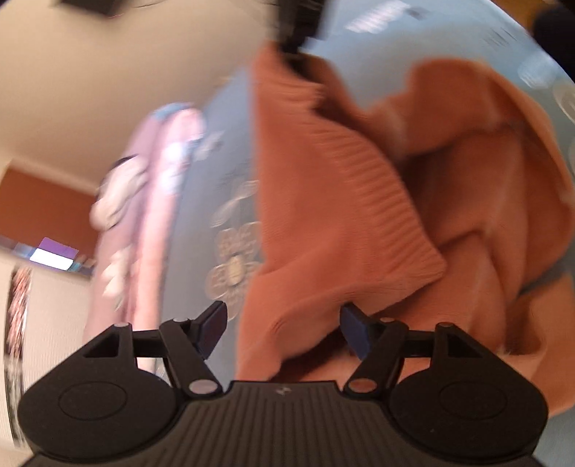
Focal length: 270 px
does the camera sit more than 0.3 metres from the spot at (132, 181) Yes
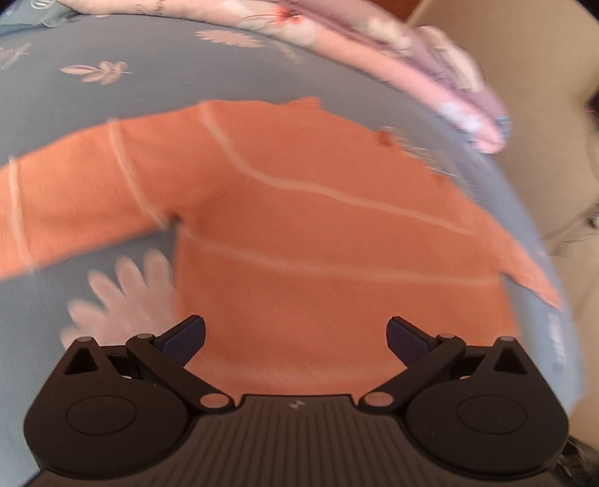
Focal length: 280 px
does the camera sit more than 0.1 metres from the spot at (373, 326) Yes
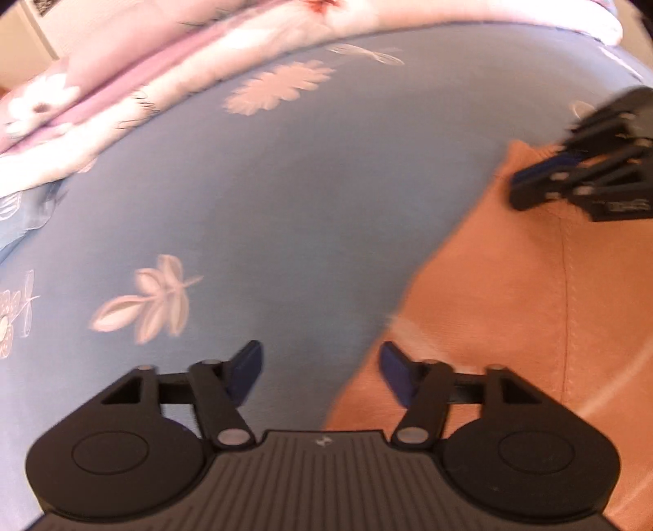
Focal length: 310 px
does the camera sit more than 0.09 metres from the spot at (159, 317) Yes
